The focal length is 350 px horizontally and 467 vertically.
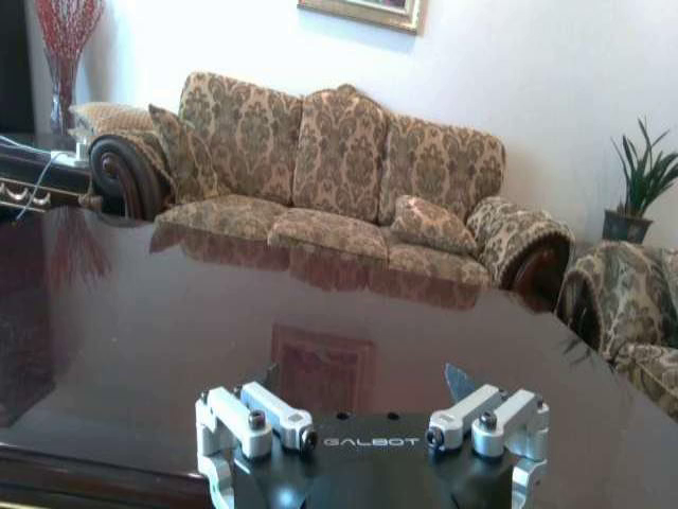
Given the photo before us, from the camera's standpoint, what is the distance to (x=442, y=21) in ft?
7.493

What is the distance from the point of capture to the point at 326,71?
7.717ft

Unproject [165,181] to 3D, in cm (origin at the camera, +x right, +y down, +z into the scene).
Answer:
(-86.1, -29.4, 167.7)

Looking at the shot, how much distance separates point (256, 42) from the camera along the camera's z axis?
2.323 metres

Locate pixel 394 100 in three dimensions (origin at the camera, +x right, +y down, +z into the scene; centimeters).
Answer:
(36.2, -83.8, 237.5)

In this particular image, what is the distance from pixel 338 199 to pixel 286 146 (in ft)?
1.333

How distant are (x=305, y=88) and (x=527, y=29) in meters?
1.507

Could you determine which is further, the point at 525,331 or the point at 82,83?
the point at 82,83

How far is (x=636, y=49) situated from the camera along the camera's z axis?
2.272 metres

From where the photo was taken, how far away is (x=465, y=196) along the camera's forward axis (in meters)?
2.130

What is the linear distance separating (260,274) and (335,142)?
1279 mm

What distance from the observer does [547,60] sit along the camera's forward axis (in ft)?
7.570

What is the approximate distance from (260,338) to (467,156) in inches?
71.33

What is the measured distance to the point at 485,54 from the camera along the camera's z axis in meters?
2.312

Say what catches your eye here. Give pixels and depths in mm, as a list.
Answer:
- sofa (339, 158): 2129 mm

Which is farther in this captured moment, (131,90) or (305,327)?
(131,90)

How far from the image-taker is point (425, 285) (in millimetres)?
1167

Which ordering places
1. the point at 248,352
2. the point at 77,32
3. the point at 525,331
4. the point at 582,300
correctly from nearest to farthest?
the point at 248,352 → the point at 525,331 → the point at 582,300 → the point at 77,32
